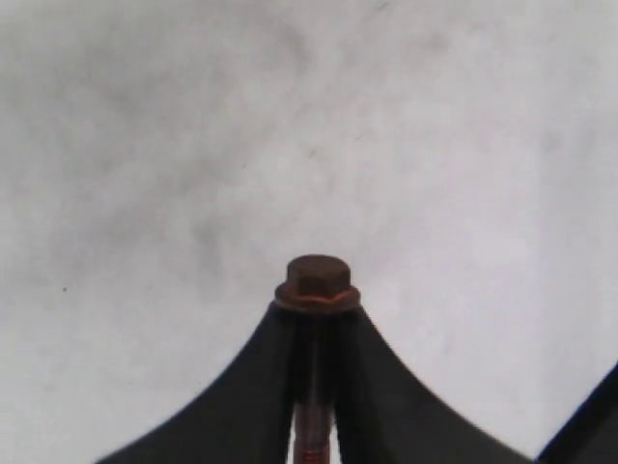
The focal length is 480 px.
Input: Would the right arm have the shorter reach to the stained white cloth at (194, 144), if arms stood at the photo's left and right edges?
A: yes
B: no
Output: B
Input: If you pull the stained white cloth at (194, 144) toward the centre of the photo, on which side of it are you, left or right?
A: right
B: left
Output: A
